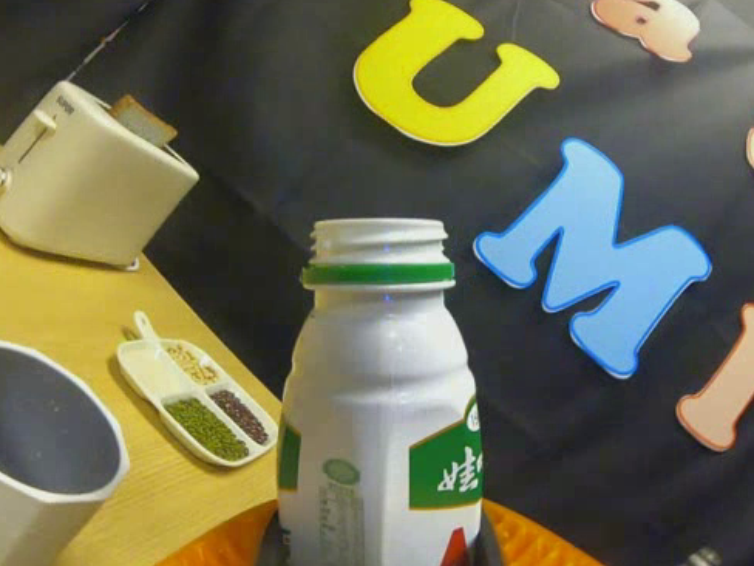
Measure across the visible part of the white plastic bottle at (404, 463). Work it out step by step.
Physical span ≈ 4.8 cm
Edge pixels: (278, 463), (482, 463)
Span in pixels = 482 − 278 = 204 px
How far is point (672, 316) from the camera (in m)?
0.648
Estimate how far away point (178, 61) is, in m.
0.738
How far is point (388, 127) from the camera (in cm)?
69.9
